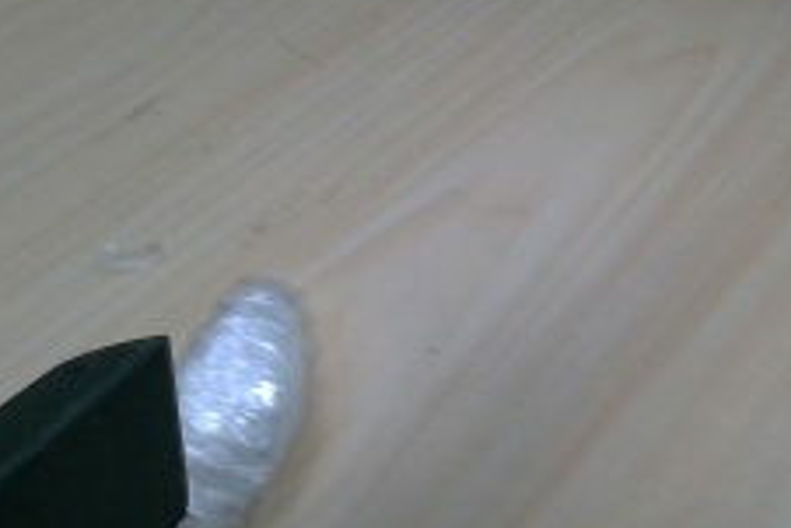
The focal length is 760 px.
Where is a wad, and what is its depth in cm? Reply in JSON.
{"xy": [246, 393], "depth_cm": 14.9}
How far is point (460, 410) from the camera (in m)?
0.164
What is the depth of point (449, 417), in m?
0.163
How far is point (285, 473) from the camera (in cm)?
15.8
